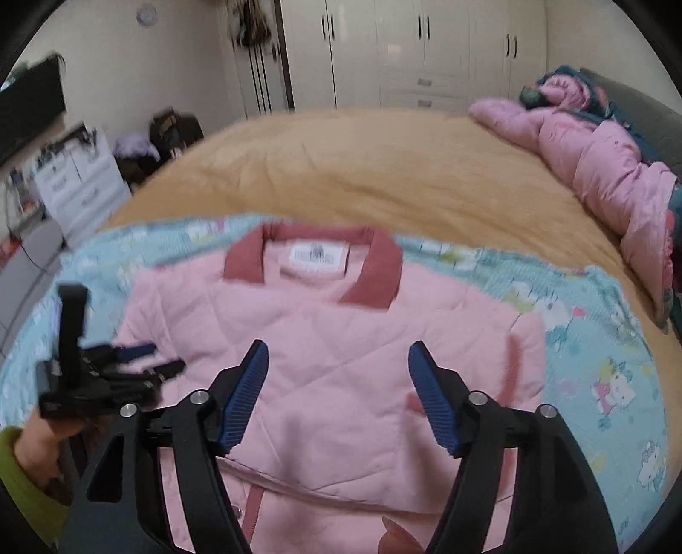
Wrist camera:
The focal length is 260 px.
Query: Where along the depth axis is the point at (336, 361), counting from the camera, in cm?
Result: 19.5cm, roughly.
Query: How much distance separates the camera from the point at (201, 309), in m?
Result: 0.243m.
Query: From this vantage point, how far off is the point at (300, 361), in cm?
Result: Somewhere near 19.5cm.
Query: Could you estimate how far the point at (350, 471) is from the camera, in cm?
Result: Close to 13.7cm.
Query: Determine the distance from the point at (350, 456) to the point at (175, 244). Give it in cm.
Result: ~48.3cm
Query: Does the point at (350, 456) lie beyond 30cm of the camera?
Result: No
